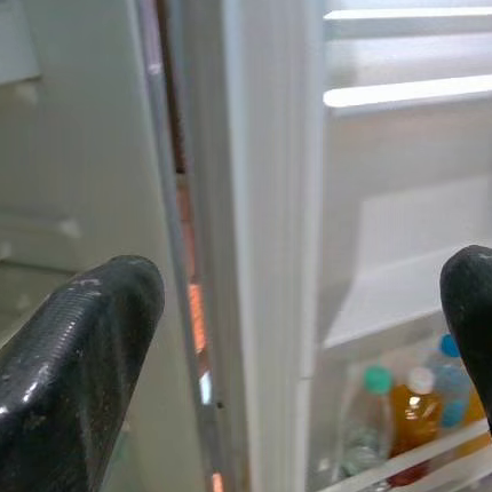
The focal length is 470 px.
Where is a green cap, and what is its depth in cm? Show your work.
Pixel: (378, 379)
Endpoints: (378, 365), (378, 394)
Apparent size = 394 - 365 = 29 px
Real size ≈ 3.1 cm
Depth = focal length * real size / apparent size = 470 * 3.1 / 29 = 50.2 cm
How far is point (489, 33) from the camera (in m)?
0.325
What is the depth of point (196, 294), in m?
0.412
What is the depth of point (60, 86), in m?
0.331
